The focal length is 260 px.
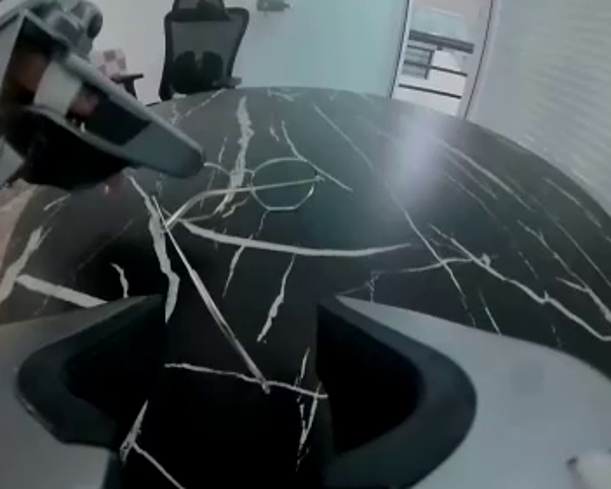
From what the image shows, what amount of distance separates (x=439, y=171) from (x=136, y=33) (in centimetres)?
209.3

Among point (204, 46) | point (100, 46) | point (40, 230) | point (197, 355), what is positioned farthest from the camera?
point (100, 46)

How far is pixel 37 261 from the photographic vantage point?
0.428 ft

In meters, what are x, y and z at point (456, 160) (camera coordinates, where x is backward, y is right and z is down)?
(-0.356, 0.223, -0.107)

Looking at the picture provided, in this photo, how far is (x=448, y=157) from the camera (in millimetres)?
359

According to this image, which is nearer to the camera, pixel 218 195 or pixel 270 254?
pixel 270 254

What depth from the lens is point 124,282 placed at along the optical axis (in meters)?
0.143

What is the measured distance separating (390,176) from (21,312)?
1.134 feet

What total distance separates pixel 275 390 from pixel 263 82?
1.782 metres

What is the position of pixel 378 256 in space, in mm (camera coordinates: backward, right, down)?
(-200, 53, 10)

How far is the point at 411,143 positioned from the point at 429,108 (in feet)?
1.001

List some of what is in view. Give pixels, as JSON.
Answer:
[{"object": "black marble table", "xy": [486, 254]}]

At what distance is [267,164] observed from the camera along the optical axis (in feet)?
0.903

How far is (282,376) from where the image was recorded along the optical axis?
13.0 cm

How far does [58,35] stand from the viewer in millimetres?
59

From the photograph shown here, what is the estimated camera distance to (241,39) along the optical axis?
1.086 meters

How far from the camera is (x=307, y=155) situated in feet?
0.995

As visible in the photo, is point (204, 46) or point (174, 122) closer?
point (174, 122)
